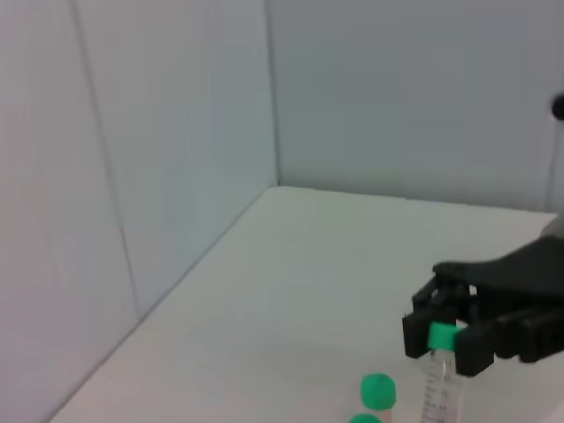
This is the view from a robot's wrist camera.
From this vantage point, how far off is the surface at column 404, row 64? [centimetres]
Estimated at 75.9 centimeters.

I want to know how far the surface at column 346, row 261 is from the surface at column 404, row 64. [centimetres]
Around 27.5 centimeters.

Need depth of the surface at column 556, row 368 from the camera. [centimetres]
It's roughly 51.0 centimeters from the lens.

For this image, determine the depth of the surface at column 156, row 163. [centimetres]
It's about 58.0 centimeters away.

